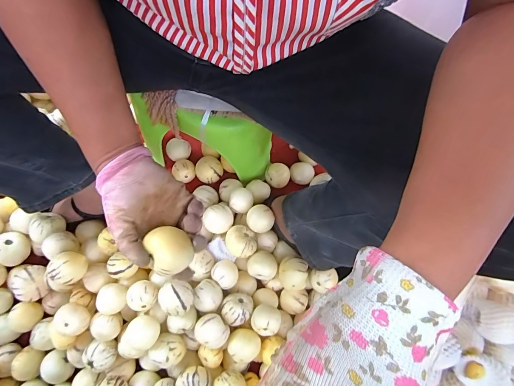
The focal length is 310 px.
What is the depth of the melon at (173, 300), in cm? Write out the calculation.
Edges: (157, 298), (193, 298)
True size ≈ 5.8 cm
Apparent size = 193 - 157 = 36 px
Distance from the camera = focal length * true size / apparent size = 310 * 5.8 / 36 = 49.9 cm
